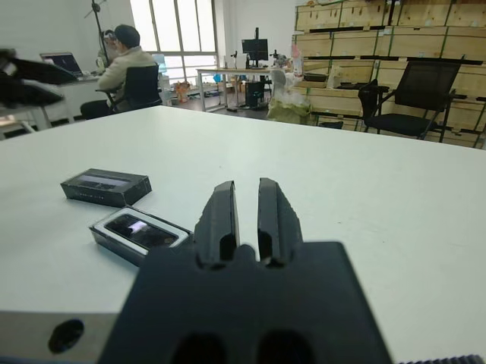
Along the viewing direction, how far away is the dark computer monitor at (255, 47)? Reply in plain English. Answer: The range from the camera to the dark computer monitor at (255, 47) is 3.44 m.
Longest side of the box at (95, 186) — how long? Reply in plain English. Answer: In the real world, the longest dimension of the box at (95, 186) is about 0.12 m.
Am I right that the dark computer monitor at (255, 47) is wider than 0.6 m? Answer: No.
